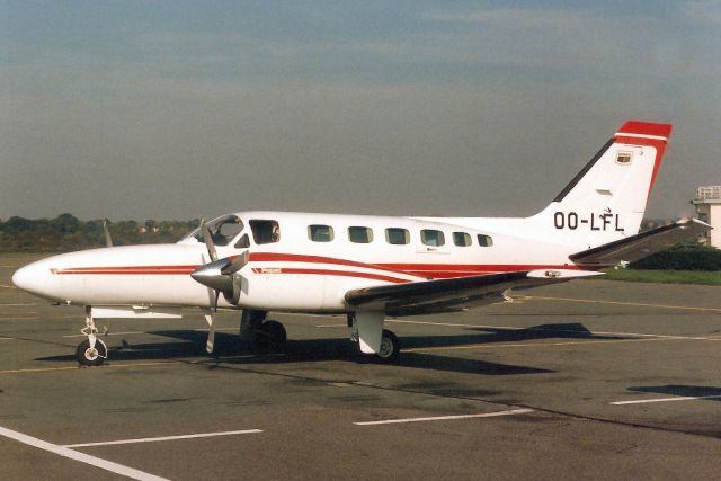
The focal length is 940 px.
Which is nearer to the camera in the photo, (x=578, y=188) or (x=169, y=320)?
(x=578, y=188)

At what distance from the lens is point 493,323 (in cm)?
2606

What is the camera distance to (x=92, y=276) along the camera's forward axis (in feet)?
53.7

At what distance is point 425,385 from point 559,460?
17.7ft

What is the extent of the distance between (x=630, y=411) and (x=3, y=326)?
18691 mm

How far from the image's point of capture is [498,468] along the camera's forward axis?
9117 mm

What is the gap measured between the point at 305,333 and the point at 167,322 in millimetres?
5127

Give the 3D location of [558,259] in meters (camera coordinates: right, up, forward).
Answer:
(4.44, -0.43, 21.14)

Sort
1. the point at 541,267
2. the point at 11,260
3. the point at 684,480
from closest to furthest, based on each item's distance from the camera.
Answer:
the point at 684,480
the point at 541,267
the point at 11,260

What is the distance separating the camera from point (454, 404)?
12.9m

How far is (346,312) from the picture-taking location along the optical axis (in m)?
17.7

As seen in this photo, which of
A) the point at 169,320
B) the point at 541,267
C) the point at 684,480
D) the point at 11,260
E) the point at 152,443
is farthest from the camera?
the point at 11,260

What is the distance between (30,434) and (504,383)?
7.32 metres

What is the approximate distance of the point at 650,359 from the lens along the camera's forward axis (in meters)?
17.9

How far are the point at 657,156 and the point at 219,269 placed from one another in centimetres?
1144

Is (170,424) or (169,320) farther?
(169,320)

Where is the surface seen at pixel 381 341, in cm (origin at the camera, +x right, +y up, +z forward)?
(39, -190, 1766)

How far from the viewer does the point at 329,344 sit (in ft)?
70.2

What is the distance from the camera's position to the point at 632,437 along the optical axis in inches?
417

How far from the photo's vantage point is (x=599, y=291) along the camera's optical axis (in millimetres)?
38812

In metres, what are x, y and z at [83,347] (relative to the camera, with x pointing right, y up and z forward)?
(-4.94, -1.91, 16.80)

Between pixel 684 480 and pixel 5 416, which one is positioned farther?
pixel 5 416

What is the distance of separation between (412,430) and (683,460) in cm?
306
